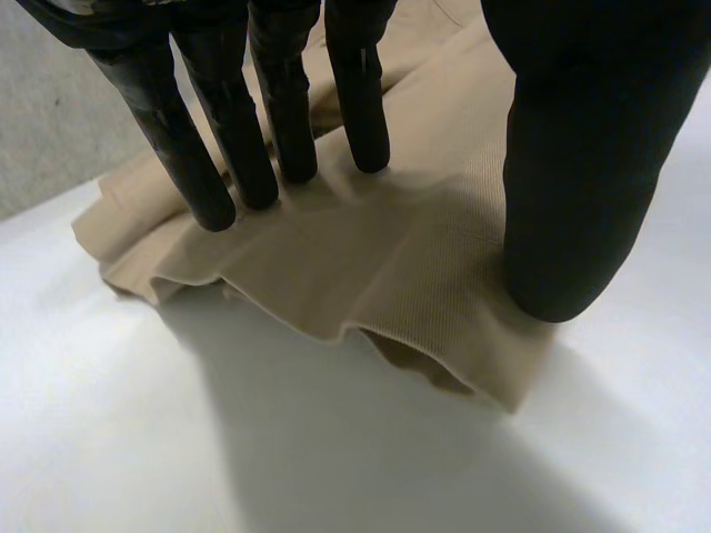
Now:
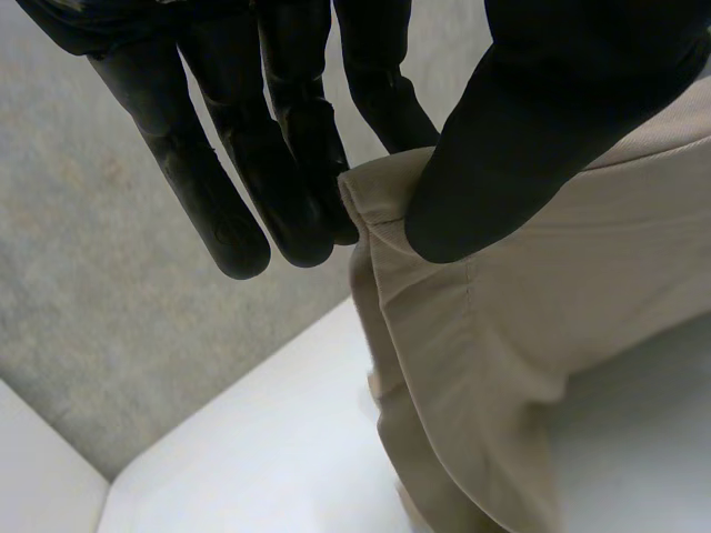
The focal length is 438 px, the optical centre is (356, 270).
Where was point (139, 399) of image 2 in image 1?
out of view
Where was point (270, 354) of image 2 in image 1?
[90, 178]
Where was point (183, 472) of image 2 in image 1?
out of view
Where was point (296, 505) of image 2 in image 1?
[29, 342]
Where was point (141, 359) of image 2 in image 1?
out of view
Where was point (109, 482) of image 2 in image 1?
out of view
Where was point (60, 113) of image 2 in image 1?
out of view
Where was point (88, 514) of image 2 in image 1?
out of view
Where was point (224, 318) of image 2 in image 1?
[17, 109]
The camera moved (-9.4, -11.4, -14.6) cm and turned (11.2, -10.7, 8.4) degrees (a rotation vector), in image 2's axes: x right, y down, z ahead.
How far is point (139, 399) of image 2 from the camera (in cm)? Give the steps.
Same point in image 1: out of view, so can't triangulate
Estimated depth ≈ 73.9 cm
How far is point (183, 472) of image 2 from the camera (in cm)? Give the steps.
Same point in image 1: out of view, so can't triangulate
Estimated depth ≈ 62.5 cm
